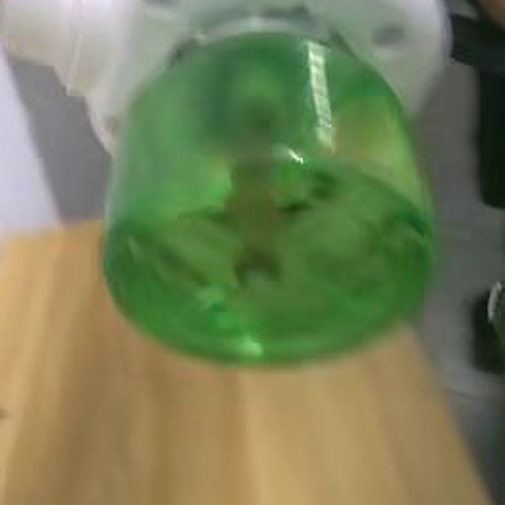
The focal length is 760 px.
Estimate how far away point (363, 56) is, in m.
0.123
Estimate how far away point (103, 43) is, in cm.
11.9
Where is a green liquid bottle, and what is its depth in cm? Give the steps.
Position in the image: (268, 239)
Endpoints: (267, 33), (267, 363)
Size in pixels = 363 - 33 = 330 px
Physical size: about 4.9 cm
Depth = focal length * physical size / size in pixels = 760 * 4.9 / 330 = 11.3 cm
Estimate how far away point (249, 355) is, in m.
0.118
